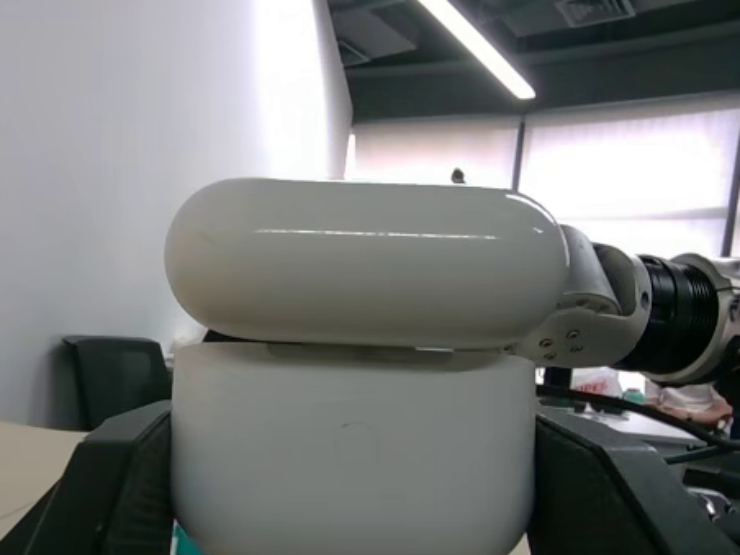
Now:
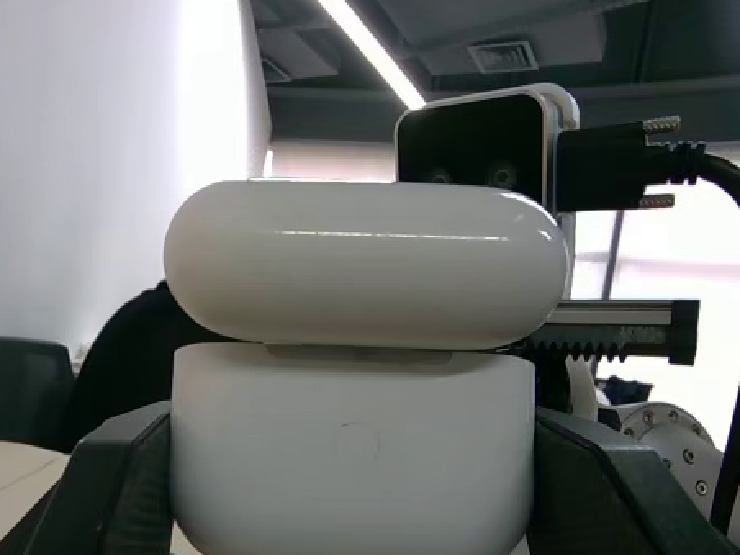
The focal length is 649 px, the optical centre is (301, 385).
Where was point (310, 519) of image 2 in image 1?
moved
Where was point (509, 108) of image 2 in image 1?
moved
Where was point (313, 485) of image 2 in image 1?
moved
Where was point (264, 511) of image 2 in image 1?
moved
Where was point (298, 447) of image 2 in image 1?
moved
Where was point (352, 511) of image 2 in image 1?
moved
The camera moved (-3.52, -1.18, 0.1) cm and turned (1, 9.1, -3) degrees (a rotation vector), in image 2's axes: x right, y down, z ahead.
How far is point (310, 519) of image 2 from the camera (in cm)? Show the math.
Match in image 1: it moved, so can't triangulate
Depth ≈ 8.6 cm
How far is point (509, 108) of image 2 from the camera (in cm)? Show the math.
Match in image 1: it moved, so can't triangulate
Depth ≈ 17.4 cm
